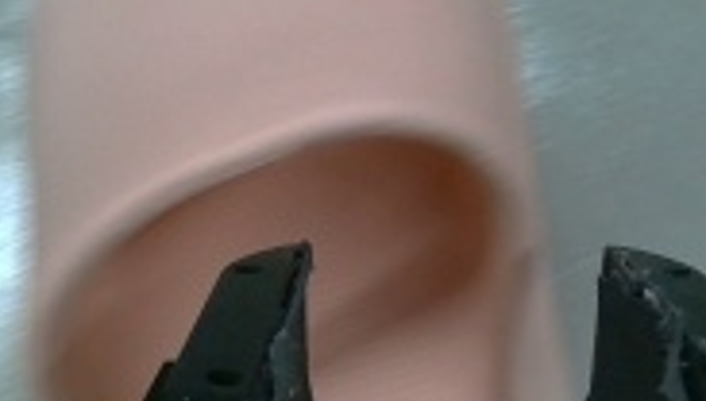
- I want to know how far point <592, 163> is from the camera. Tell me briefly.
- About 37.1 centimetres.
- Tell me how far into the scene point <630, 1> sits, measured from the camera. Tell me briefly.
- 38.8 centimetres from the camera.
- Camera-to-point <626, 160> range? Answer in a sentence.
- I'd say 37.1 centimetres.
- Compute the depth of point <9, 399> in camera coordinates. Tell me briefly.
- Approximately 36.5 centimetres.
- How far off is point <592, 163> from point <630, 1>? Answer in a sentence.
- I'd say 7.9 centimetres.
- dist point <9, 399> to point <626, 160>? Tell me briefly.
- Just about 29.2 centimetres.
